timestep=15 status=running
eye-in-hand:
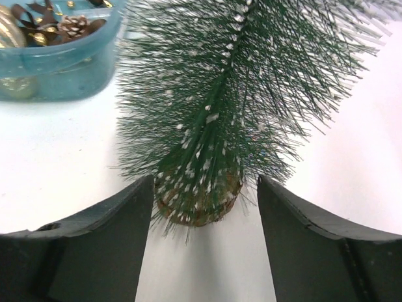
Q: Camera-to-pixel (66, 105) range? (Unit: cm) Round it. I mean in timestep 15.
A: About 32 cm.
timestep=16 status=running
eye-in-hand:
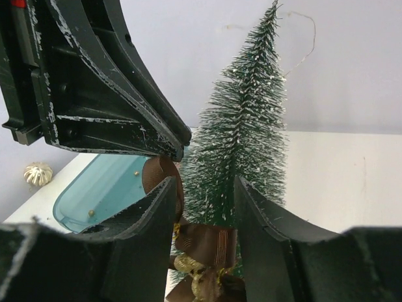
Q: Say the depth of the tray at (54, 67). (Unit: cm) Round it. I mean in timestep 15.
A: Somewhere near 25 cm.
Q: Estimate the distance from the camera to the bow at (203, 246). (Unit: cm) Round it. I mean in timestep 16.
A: Approximately 16 cm.
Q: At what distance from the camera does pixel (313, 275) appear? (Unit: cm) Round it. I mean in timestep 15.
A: Roughly 7 cm.
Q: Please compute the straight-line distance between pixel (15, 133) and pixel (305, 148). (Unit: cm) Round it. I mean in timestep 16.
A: That's roughly 59 cm.
